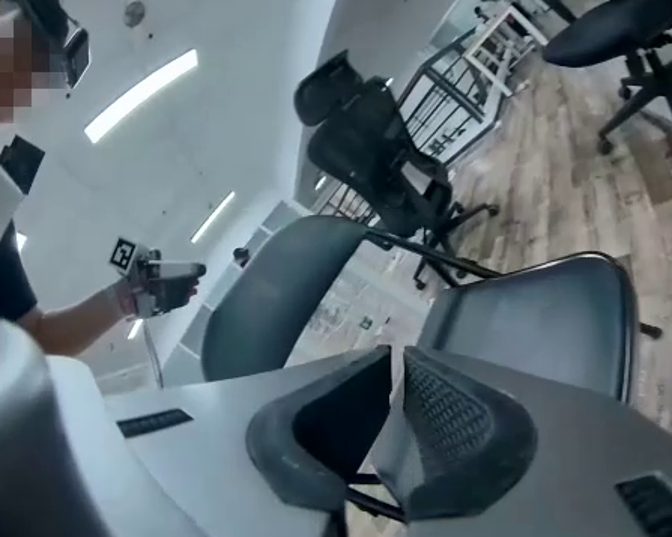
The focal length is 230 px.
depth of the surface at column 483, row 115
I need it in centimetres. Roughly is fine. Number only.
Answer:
175
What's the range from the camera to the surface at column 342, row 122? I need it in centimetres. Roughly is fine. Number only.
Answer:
78
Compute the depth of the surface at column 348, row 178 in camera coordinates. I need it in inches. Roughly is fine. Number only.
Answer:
35
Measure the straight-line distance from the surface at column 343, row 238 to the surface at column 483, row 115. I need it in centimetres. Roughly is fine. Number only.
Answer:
255
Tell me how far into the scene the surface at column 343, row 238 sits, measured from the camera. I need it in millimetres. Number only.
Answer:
470
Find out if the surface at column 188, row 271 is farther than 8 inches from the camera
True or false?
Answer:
true
